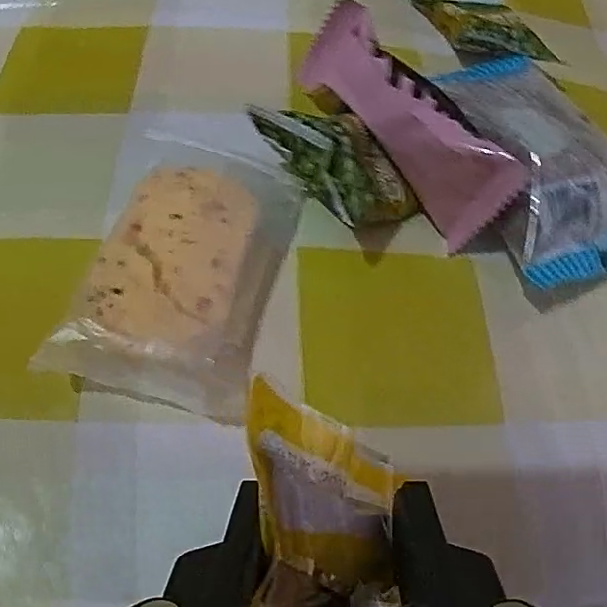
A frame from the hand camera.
the green packet at 351,165 width (real) (inches) ... 1.0
the pink wrapper at 420,136 depth (inches) ... 6.5
